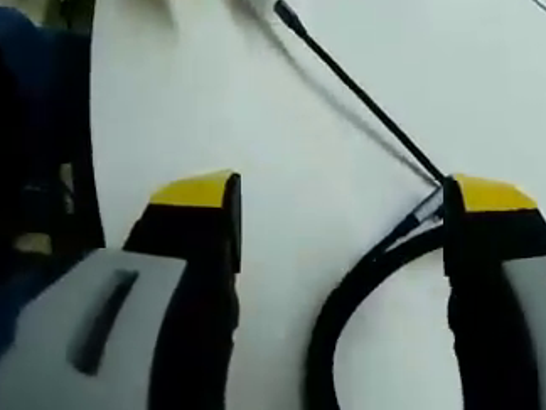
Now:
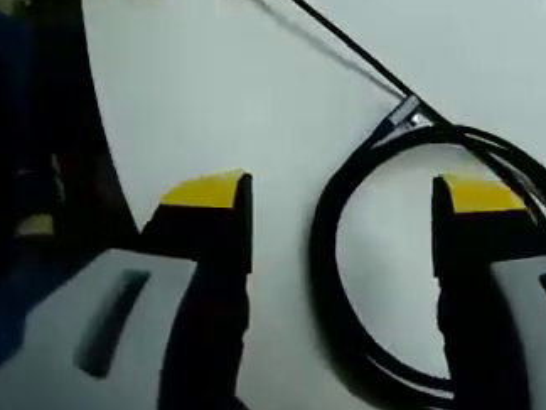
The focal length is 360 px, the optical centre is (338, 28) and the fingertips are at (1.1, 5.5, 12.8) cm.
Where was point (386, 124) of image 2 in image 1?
[411, 219]
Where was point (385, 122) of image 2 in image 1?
[409, 217]
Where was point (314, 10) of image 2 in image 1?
[342, 72]
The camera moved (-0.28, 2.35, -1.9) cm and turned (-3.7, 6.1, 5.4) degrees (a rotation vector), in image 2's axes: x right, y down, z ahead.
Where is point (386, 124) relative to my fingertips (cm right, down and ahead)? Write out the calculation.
Match in image 1: (411, 219)
Lens distortion: too large to triangulate
Depth ≈ 17.9 cm
Right of the camera ≈ 2.5 cm
Down from the camera ≈ 4.9 cm
Offset = (right, down, depth) - fingertips = (2.5, 4.9, 17.9) - (1.1, 5.5, 12.8) = (1.4, -0.6, 5.1) cm
Between the fingers? no
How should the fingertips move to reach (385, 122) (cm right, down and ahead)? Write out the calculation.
Match in image 1: (409, 217)
Lens distortion: too large to triangulate
Depth ≈ 18.0 cm
Right of the camera = (x - centre x) * depth / focal length = (385 - 338) * 18.0 / 360 = 2.4 cm
Down from the camera = (y - centre y) * depth / focal length = (122 - 28) * 18.0 / 360 = 4.7 cm
Offset = (right, down, depth) - fingertips = (2.4, 4.7, 18.0) - (1.1, 5.5, 12.8) = (1.3, -0.8, 5.2) cm
Between the fingers? no
